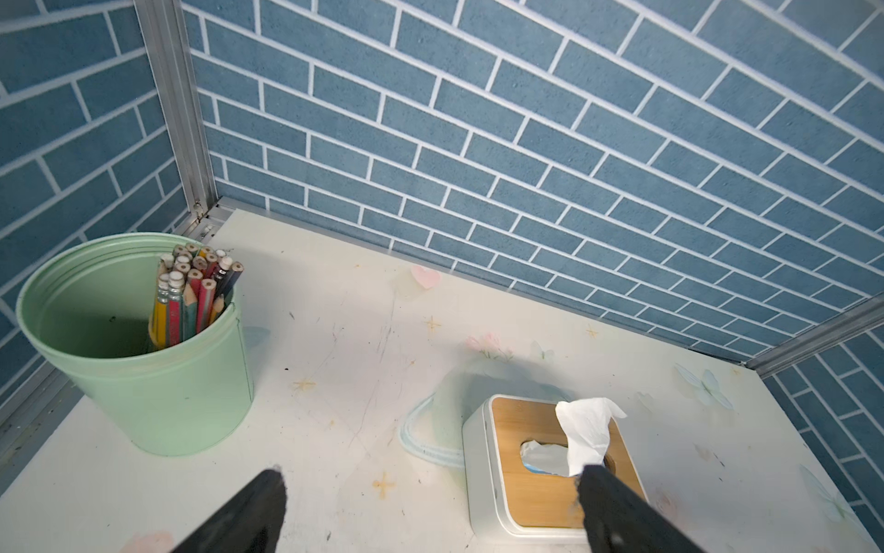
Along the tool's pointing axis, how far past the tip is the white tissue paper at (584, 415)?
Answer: 14.3 centimetres
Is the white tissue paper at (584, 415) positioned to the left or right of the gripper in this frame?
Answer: right
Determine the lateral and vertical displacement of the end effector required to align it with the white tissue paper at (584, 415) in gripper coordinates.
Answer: right: 13.9 centimetres, down: 13.0 centimetres
